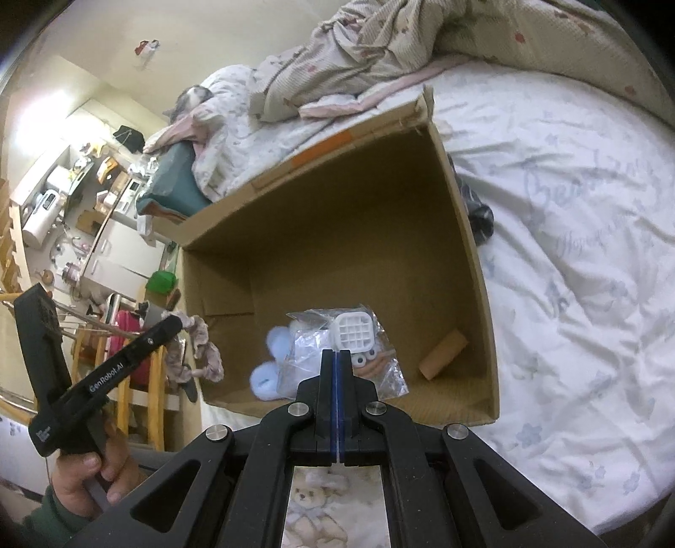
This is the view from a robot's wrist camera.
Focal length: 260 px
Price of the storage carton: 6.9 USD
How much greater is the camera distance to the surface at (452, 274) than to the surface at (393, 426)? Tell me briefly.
It's 5.8 in farther away.
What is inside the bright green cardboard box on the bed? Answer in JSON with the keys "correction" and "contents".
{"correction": "The cardboard box is brown, not bright green.", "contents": "a clear plastic bag with items in it, light blue fuzzy-looking objects and a small tan piece"}
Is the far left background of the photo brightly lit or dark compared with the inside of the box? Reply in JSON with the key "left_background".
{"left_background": "brightly lit"}
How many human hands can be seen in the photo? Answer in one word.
One
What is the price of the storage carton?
The storage carton costs 6.9 USD.
